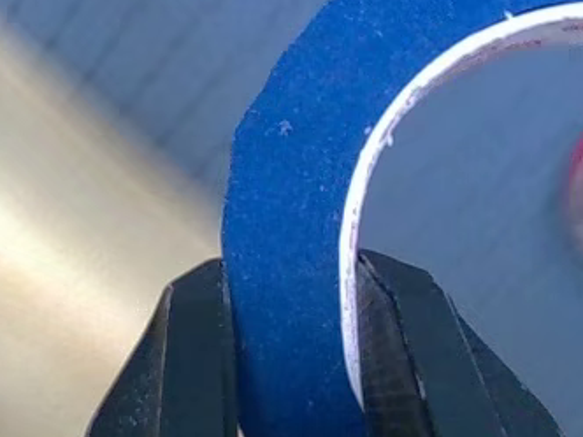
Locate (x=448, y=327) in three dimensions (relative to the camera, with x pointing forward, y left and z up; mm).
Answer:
(77, -17, -12)

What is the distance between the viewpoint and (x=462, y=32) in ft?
0.315

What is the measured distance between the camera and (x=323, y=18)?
0.317 feet

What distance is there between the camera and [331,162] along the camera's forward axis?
0.091 metres

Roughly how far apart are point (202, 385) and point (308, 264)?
0.024 meters

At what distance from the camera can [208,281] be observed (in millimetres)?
84

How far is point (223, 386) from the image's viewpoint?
0.227 feet

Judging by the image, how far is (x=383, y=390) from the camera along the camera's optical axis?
3.02 inches

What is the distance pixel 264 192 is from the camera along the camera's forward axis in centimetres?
9.0

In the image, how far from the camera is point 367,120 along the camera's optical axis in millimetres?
92

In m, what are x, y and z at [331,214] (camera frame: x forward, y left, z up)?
(0.089, -0.005, 0.000)

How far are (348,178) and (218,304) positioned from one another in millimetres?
25

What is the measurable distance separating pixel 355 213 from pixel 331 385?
22 millimetres

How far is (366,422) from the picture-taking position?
8.3cm

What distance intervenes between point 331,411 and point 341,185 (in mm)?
28

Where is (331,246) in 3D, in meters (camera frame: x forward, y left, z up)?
(0.088, -0.005, -0.004)
